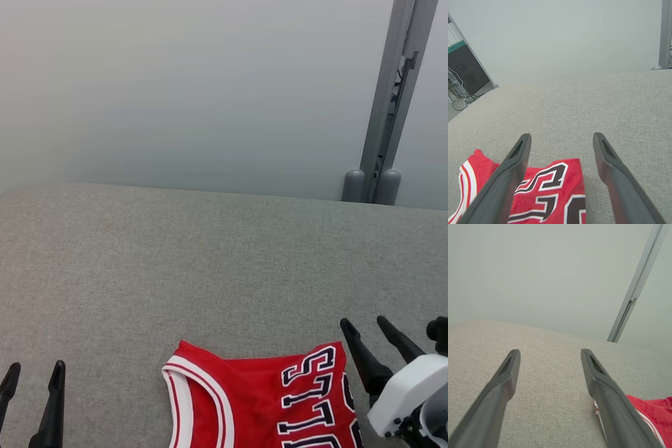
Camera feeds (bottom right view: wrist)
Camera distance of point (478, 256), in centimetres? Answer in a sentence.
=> The estimated depth of point (478, 256) from the camera is 66.7cm.
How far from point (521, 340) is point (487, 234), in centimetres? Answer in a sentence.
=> The distance of point (487, 234) from point (521, 340) is about 53.7cm.
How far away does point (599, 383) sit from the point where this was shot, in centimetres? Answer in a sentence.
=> The camera sees point (599, 383) at a depth of 7.4cm.
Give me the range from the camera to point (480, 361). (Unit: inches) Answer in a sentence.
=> The estimated depth of point (480, 361) from the camera is 11.5in.
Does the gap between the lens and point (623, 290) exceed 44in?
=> Nope.
